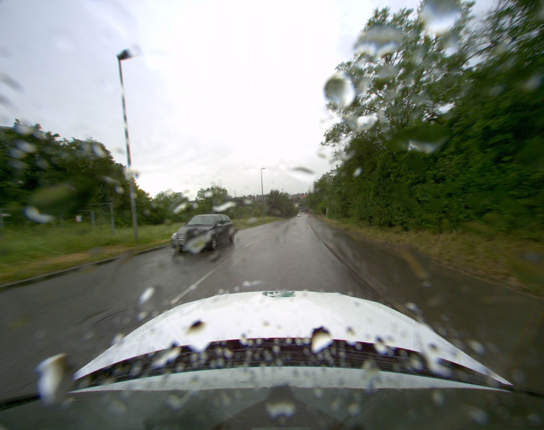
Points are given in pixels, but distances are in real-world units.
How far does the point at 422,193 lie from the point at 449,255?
2.72m

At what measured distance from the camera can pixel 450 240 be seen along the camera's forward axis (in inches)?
234

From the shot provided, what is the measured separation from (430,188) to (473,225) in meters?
1.75

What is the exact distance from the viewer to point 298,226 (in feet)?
77.6

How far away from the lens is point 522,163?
4.60 metres

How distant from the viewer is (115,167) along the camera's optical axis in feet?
75.4

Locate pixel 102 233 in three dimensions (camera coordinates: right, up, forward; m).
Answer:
(-8.26, -0.93, 9.70)

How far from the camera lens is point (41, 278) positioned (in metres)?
4.80

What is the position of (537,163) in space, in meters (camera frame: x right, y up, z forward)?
(5.45, 1.03, 4.24)

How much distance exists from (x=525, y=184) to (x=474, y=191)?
38.4 inches

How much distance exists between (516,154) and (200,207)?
200ft

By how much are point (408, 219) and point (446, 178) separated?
225 centimetres

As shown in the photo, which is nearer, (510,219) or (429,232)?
(510,219)

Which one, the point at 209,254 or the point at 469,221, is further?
the point at 209,254

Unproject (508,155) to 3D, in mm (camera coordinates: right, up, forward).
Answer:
(5465, 1363, 4782)

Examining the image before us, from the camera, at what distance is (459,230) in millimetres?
5794

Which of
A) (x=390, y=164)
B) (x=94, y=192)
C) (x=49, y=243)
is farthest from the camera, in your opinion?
(x=94, y=192)

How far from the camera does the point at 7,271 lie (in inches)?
187

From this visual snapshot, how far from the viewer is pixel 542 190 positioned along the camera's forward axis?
4033 mm

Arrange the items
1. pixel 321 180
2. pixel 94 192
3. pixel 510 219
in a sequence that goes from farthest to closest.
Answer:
pixel 321 180, pixel 94 192, pixel 510 219

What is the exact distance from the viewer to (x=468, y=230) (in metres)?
5.58

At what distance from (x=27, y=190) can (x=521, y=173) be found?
3041 centimetres

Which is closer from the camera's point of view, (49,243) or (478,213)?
(478,213)
